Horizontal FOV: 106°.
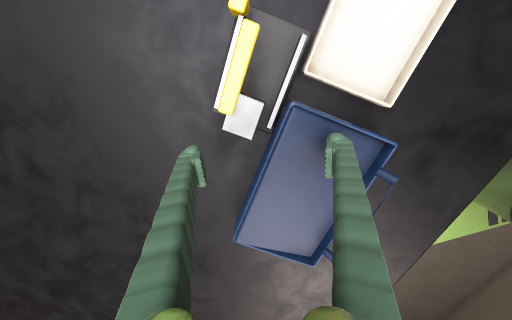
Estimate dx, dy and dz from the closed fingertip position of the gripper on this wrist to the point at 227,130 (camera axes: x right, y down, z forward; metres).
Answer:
(-0.043, -0.030, 0.002)

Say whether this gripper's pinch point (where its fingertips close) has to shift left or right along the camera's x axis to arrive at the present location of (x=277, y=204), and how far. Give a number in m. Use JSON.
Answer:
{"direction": "right", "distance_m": 0.021}

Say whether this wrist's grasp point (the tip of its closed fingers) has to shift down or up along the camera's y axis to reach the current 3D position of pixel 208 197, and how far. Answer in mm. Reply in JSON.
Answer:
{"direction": "down", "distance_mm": 69}

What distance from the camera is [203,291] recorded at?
0.412m

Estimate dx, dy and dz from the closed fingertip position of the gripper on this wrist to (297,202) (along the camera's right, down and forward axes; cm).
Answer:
(4.9, 6.5, 3.5)

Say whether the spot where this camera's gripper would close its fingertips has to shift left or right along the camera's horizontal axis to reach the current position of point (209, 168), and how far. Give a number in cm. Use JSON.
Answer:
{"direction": "left", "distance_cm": 8.2}

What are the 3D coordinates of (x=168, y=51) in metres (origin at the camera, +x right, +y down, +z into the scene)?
(-0.112, -0.139, 0.248)

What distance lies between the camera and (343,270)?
69 mm

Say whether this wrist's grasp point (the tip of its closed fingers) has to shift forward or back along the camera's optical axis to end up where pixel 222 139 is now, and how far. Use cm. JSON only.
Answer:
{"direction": "forward", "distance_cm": 5.5}

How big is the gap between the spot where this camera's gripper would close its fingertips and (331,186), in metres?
0.107

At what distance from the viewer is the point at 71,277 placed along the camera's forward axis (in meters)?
0.412

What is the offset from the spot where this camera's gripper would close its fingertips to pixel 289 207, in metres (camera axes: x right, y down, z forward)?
(0.038, 0.072, 0.037)

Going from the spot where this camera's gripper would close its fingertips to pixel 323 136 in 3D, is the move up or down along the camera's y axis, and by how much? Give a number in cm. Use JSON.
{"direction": "up", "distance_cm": 2.2}

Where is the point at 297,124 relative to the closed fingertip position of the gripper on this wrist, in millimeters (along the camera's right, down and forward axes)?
(39, -35, -12)

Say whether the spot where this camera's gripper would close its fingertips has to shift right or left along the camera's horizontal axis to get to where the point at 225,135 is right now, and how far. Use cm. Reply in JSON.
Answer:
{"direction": "left", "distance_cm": 5.4}

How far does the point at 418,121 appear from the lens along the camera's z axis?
267mm

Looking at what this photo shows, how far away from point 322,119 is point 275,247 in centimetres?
20.3

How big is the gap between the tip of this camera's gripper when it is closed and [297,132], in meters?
0.048

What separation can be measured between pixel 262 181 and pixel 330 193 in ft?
0.322
